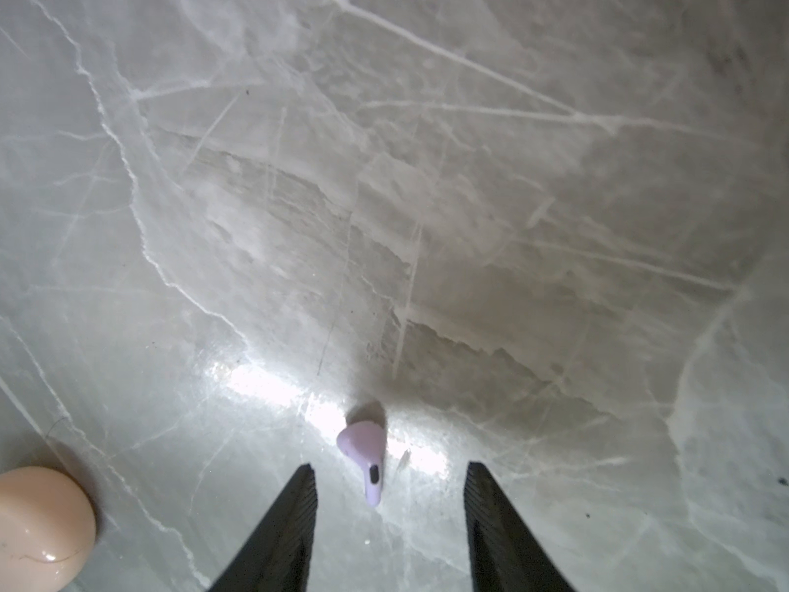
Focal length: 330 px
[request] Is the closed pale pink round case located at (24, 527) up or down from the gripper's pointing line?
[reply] down
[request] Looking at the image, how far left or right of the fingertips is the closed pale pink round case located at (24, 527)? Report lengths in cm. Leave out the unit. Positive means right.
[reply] -13.5
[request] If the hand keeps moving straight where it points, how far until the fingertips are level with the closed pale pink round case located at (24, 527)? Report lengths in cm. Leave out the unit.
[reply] 1.1
